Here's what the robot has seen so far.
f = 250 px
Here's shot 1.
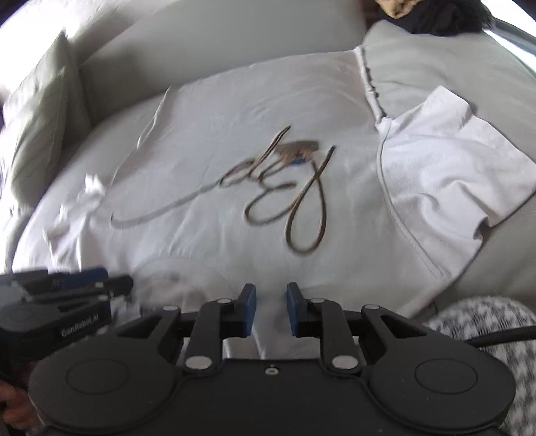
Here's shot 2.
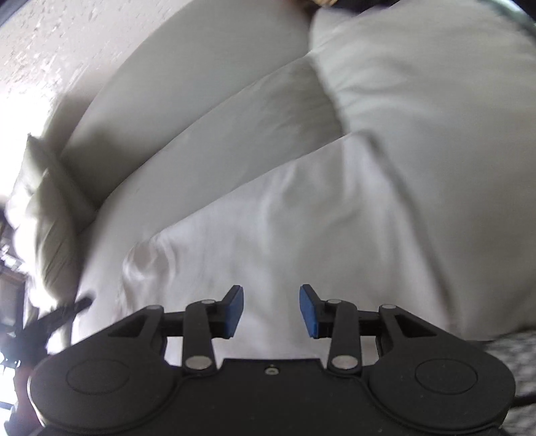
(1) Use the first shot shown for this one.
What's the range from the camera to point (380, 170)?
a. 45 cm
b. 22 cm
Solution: b. 22 cm
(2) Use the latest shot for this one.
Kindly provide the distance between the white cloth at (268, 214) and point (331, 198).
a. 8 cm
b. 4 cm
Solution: a. 8 cm
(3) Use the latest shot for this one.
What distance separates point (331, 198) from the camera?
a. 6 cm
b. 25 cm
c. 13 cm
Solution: b. 25 cm
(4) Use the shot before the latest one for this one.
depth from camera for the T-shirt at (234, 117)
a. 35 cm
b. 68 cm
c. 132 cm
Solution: a. 35 cm
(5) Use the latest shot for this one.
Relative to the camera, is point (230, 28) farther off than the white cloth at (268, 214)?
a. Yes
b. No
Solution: a. Yes
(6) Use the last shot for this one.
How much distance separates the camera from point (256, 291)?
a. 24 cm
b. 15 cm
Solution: a. 24 cm
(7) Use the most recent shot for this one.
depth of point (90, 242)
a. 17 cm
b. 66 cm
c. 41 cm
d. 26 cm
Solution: b. 66 cm
